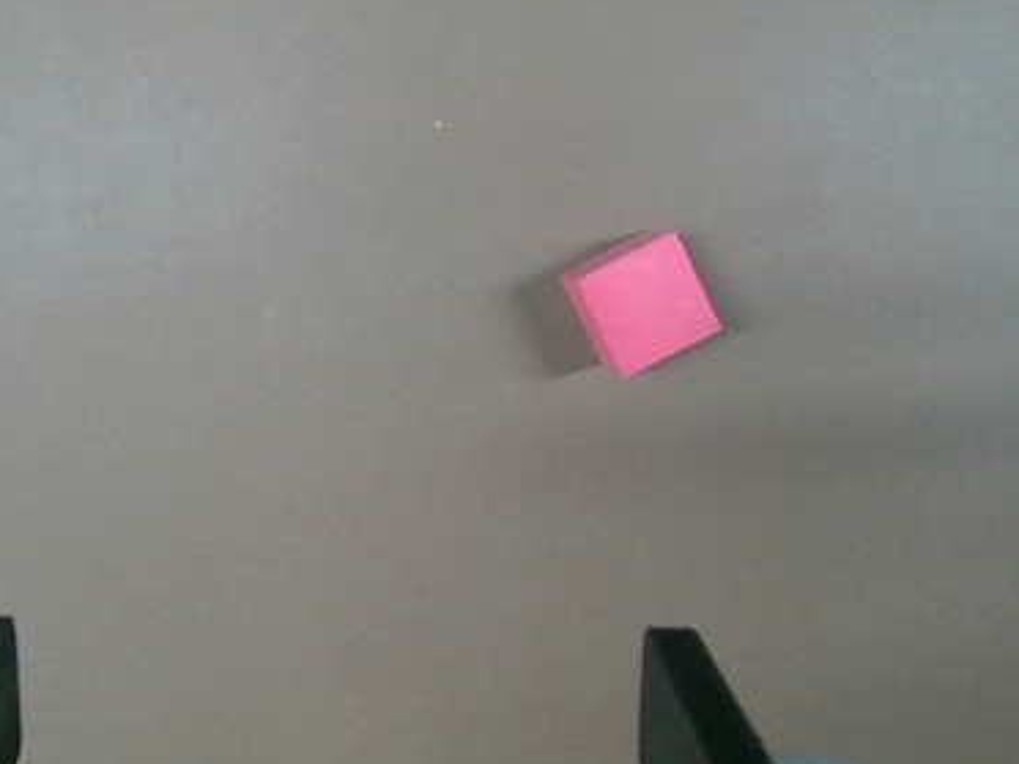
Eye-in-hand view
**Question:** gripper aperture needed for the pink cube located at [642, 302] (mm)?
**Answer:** about 65 millimetres

